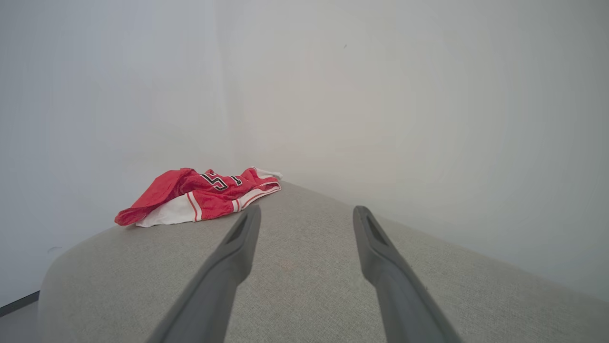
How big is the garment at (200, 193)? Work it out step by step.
Physical size ≈ 31.3 cm
Edges: (136, 201), (279, 184)
Apparent size = √((279 − 136)² + (201 − 184)²) = 144 px
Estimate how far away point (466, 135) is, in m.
0.477
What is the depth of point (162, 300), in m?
0.298
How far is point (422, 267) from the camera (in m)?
0.330
